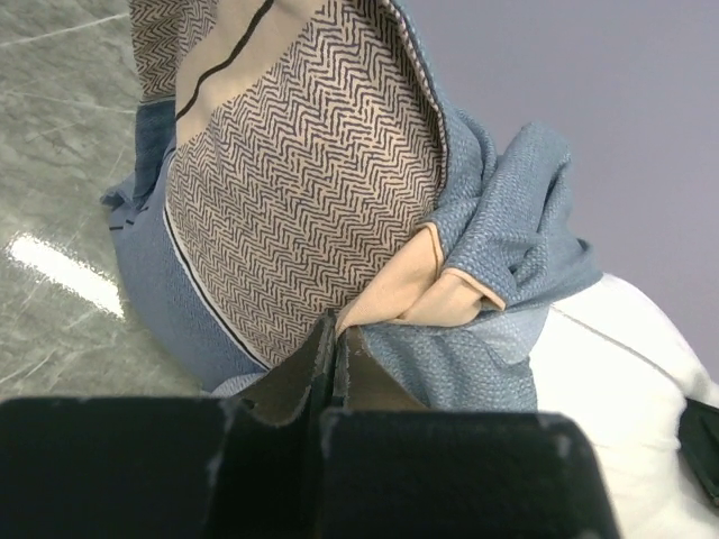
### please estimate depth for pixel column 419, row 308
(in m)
0.148 meters

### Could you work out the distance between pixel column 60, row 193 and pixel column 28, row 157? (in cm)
3.5 centimeters

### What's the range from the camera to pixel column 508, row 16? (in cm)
39.5 centimeters

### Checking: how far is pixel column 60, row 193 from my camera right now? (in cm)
35.6 centimeters

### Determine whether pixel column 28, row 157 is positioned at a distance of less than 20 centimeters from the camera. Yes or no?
no

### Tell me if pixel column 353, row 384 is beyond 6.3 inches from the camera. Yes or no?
no

